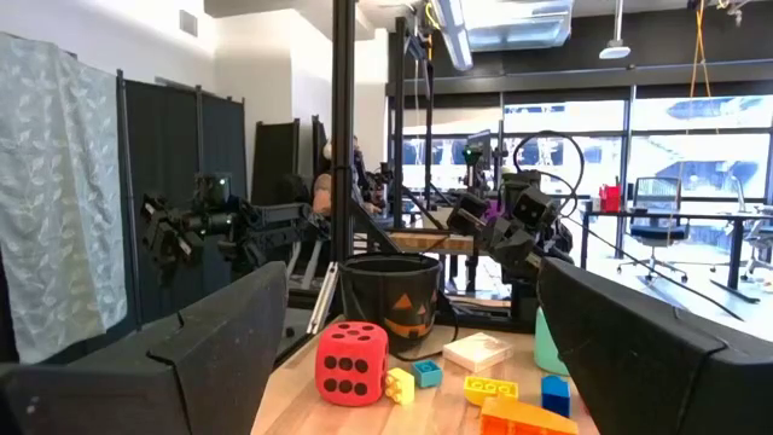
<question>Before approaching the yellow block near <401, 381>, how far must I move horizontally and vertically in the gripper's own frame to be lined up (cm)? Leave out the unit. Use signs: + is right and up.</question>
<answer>(1, -31)</answer>
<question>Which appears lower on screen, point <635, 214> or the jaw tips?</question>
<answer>the jaw tips</answer>
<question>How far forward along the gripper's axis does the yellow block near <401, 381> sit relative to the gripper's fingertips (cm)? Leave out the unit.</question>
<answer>29</answer>
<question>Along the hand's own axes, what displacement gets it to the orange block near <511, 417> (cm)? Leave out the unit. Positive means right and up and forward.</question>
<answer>(12, -29, 21)</answer>
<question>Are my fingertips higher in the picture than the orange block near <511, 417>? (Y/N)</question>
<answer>Y</answer>
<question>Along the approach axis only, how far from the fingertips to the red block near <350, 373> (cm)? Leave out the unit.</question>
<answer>28</answer>
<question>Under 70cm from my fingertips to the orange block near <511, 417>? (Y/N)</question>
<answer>Y</answer>
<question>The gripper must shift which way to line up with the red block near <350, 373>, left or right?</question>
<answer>left</answer>
